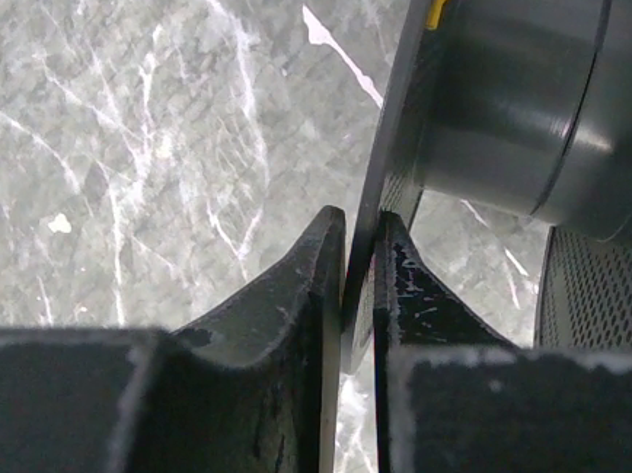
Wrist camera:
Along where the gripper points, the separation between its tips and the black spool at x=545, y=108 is 3.3 centimeters.
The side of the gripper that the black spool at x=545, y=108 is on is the right.
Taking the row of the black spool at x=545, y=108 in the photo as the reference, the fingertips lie below it.
